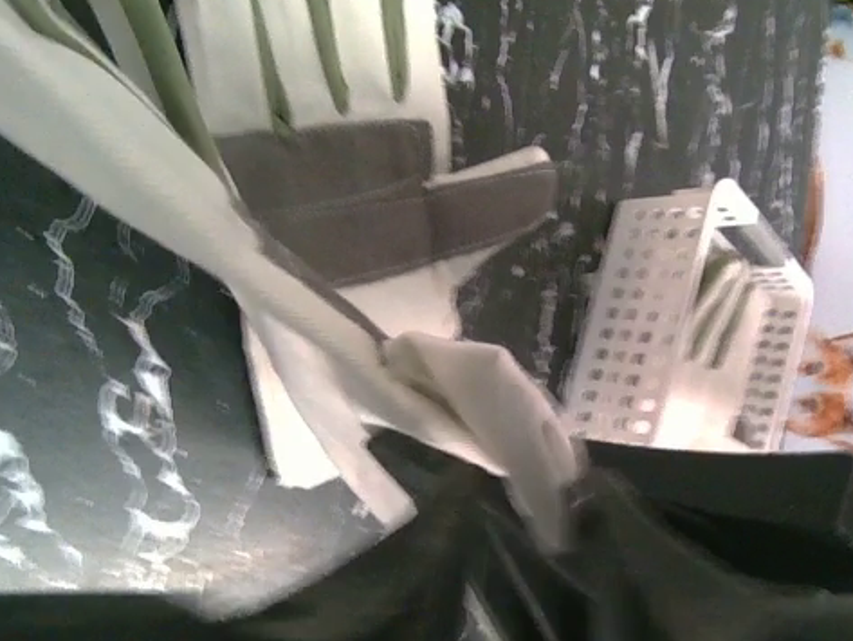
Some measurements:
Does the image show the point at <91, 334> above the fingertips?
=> Yes.
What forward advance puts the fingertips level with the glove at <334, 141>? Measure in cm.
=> Around 21.5 centimeters.
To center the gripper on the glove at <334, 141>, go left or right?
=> Left.
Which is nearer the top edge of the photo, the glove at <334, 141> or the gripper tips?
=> The glove at <334, 141>.
